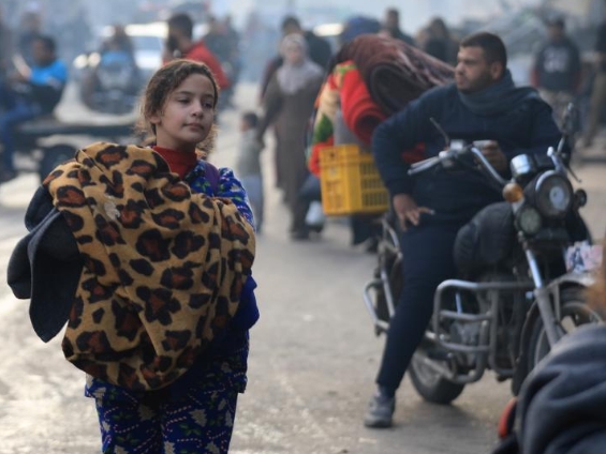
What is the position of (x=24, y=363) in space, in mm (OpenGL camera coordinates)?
(-1423, -698, -8552)

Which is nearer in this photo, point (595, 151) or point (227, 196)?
point (227, 196)

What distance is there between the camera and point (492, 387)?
804cm

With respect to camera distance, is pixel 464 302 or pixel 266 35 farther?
pixel 266 35

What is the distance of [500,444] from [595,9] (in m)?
32.0

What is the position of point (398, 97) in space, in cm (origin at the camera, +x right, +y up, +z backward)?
(43, 58, -760)

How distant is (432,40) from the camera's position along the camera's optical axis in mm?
18500

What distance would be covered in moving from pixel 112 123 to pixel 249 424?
35.6 ft

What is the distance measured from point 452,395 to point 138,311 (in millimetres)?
3719

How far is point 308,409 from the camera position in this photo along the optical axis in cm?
745

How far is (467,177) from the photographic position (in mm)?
6960

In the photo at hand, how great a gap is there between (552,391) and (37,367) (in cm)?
575

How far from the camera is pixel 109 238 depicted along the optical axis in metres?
3.91

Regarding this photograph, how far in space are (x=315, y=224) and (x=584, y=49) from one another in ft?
59.6

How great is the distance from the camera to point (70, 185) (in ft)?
12.9

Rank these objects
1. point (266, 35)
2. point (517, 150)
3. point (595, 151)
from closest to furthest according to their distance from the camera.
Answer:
point (517, 150) < point (595, 151) < point (266, 35)

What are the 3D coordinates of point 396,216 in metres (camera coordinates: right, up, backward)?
(0.41, 0.05, -7.42)

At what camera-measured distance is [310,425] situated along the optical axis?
7.11 m

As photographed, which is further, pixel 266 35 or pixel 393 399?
pixel 266 35

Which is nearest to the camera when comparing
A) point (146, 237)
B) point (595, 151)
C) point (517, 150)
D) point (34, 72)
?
point (146, 237)

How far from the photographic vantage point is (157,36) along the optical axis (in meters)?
39.1

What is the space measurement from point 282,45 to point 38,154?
5192 mm

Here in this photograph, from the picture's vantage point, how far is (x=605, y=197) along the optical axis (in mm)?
17411
